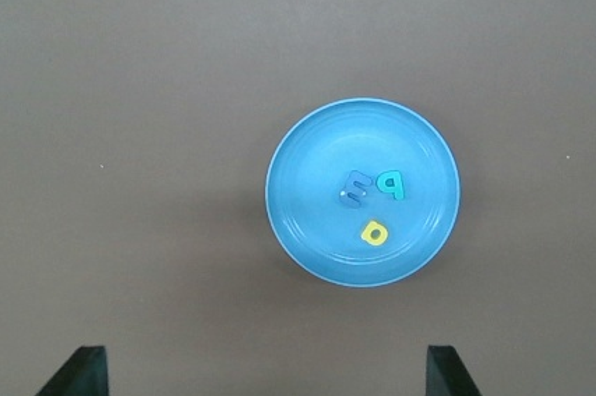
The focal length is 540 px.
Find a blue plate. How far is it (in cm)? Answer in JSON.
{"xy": [362, 190], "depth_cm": 56.8}
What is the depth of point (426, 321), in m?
0.593
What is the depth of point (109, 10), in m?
0.560
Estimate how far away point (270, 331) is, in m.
0.603
